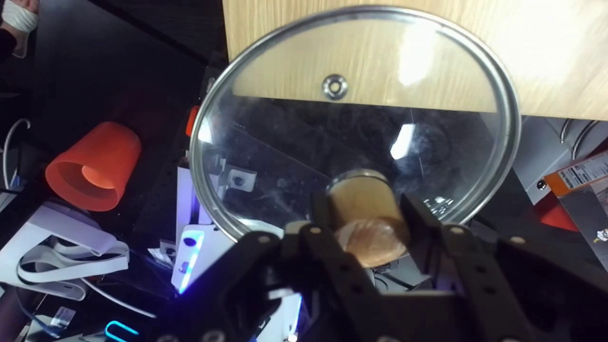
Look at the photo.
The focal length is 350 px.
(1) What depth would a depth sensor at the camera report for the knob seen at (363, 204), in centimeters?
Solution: Approx. 15.8 cm
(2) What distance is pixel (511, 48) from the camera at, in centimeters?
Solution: Approx. 29.0 cm
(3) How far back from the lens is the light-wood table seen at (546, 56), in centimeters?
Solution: Approx. 29.3 cm
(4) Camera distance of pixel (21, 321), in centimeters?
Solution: Approx. 61.1 cm
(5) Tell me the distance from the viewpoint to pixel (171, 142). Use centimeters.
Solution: Approx. 41.7 cm
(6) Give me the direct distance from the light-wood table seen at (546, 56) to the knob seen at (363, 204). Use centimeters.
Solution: Approx. 24.9 cm
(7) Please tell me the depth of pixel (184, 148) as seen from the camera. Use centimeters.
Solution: Approx. 41.7 cm
